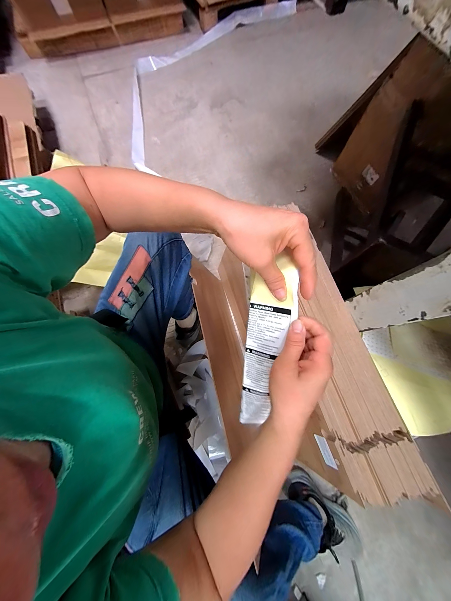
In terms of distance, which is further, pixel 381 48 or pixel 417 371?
pixel 381 48

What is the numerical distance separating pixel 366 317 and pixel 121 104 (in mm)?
1781

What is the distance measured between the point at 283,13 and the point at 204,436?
2.72 metres

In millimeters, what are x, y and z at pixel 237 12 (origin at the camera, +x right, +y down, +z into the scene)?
(88, -2038, 1430)

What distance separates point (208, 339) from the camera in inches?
22.23

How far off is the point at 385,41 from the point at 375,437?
7.147ft

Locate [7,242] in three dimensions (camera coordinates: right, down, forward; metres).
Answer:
(-0.176, -0.047, 0.164)

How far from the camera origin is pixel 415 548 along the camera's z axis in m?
0.68

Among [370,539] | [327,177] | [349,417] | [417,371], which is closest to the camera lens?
[349,417]

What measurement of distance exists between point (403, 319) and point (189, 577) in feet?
1.44

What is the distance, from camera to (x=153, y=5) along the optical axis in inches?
52.73

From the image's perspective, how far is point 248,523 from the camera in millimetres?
223

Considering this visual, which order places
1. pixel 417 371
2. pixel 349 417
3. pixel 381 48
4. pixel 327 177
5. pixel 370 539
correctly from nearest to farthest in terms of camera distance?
pixel 349 417 → pixel 417 371 → pixel 370 539 → pixel 327 177 → pixel 381 48

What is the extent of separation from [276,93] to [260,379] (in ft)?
5.88

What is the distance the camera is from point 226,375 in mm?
519

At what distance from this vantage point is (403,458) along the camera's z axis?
1.301ft

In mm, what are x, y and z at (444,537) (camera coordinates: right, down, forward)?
(699, 755, 645)

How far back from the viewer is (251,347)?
0.943ft

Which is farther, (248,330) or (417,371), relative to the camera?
(417,371)

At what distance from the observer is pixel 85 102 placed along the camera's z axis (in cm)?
127.9

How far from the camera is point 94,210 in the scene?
0.25 m

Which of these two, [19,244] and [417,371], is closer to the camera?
[19,244]

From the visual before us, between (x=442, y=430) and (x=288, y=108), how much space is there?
165.0cm
